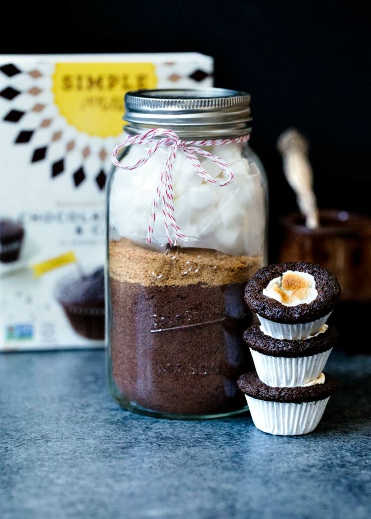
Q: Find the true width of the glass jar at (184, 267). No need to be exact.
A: Looks like 9 centimeters.
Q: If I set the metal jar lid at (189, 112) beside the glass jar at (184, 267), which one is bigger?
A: Probably the glass jar.
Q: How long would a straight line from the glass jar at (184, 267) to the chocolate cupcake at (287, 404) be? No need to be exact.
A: I get 9 centimeters.
